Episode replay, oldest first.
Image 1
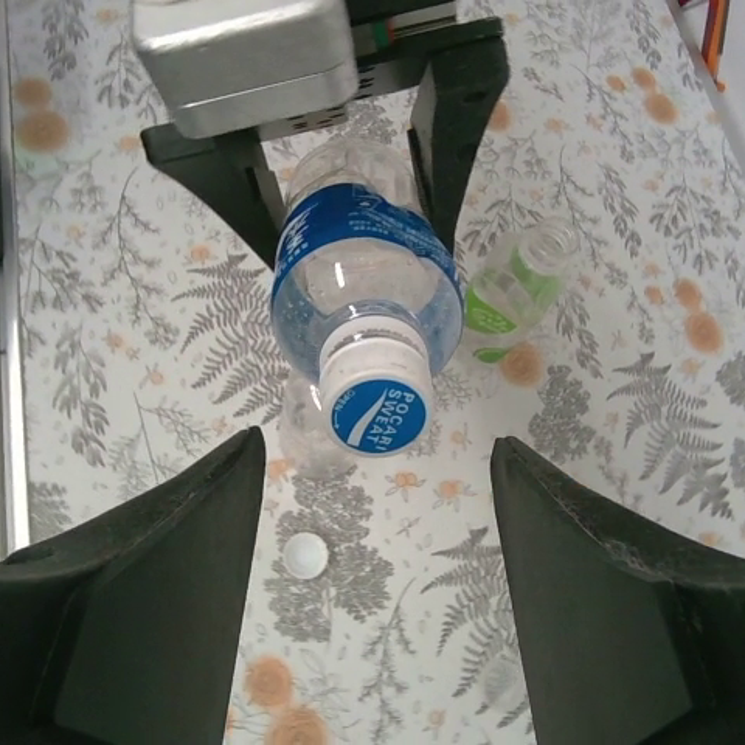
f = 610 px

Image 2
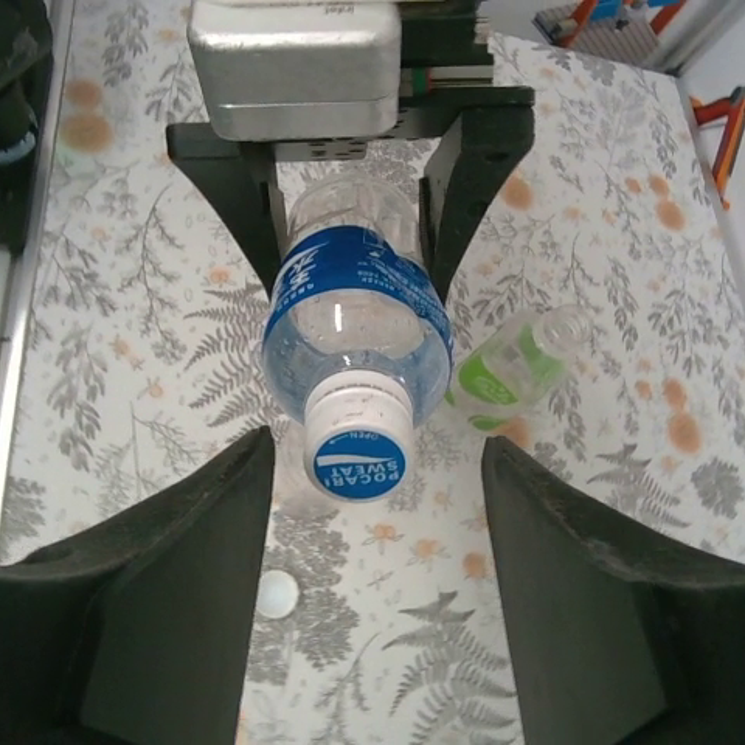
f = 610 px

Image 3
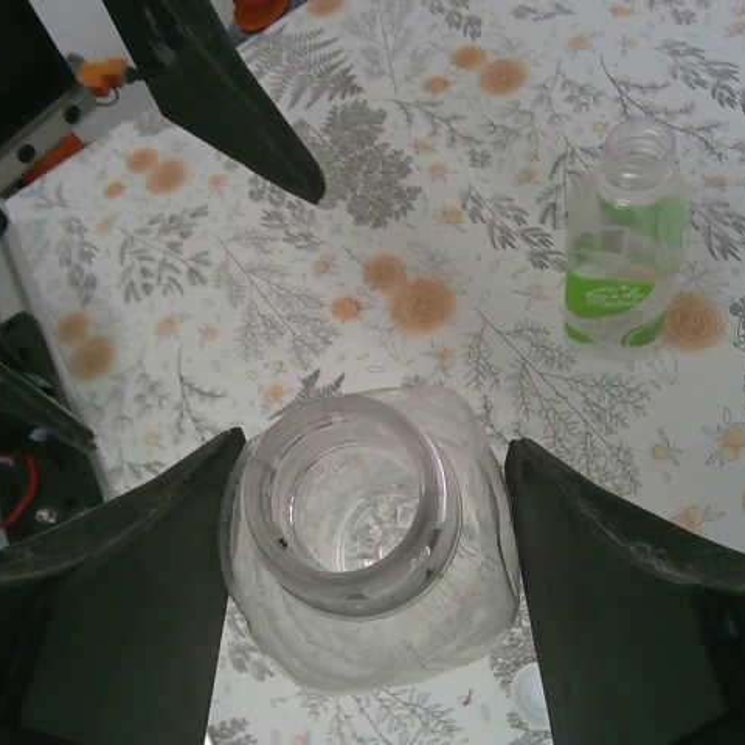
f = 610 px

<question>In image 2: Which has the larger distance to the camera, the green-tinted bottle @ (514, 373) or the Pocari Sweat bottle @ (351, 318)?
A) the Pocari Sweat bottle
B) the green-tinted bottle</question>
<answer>B)</answer>
